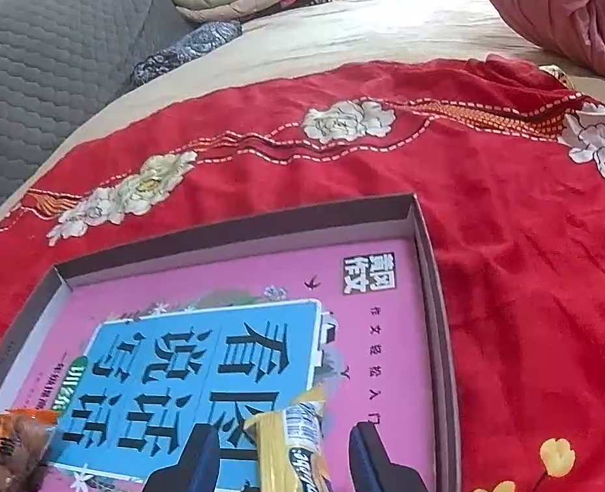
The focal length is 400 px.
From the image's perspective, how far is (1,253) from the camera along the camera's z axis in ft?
1.42

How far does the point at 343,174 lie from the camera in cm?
31.7

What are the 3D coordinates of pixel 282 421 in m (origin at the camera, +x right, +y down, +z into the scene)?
(-0.008, 0.066, 0.142)

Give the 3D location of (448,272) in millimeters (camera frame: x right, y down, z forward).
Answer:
(81, 12, 213)

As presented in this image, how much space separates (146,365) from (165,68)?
3.600ft

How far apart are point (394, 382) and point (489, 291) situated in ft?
0.23

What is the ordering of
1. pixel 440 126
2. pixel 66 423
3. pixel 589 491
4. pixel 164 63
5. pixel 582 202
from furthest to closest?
pixel 164 63 > pixel 440 126 > pixel 582 202 > pixel 66 423 > pixel 589 491

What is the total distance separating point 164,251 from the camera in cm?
28.3

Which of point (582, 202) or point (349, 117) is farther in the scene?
point (349, 117)

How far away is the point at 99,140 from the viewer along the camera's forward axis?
63.2 cm

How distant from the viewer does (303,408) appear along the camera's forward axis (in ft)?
0.51

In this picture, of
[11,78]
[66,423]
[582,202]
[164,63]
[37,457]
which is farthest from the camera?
[164,63]

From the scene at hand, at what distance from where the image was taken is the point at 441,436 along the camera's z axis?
0.14 meters

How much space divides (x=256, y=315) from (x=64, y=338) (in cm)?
16.2

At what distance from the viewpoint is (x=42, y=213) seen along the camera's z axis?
1.576 feet

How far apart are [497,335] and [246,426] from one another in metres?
0.13

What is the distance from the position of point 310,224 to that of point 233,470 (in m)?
0.15

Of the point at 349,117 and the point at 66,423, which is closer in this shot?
the point at 66,423

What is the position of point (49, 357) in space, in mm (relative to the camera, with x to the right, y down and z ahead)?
(-192, 76, 251)

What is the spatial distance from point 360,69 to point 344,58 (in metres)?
0.15

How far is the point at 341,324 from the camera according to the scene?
8.15 inches

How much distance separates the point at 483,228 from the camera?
226 millimetres
